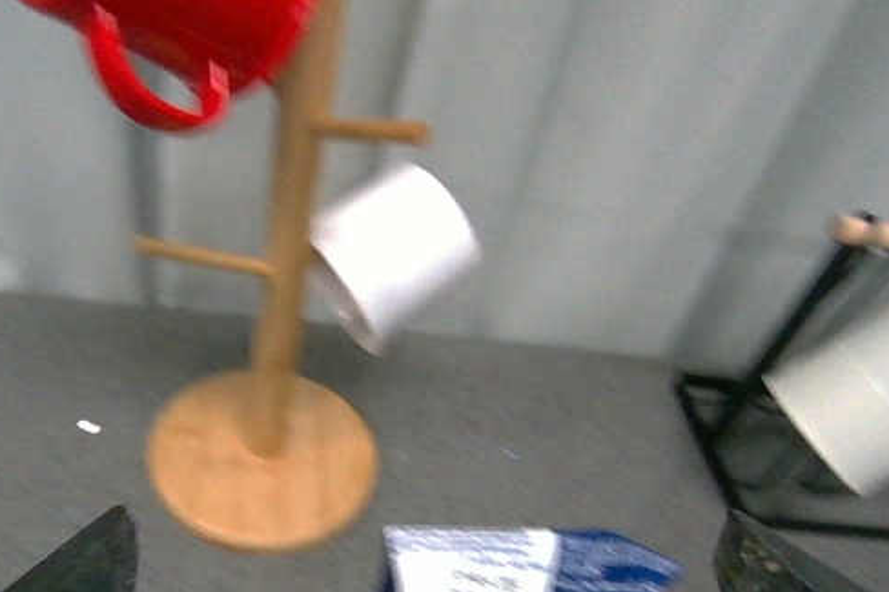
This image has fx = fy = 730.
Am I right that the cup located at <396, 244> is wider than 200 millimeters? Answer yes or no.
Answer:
No.
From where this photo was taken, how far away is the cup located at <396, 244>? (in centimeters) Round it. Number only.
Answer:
33
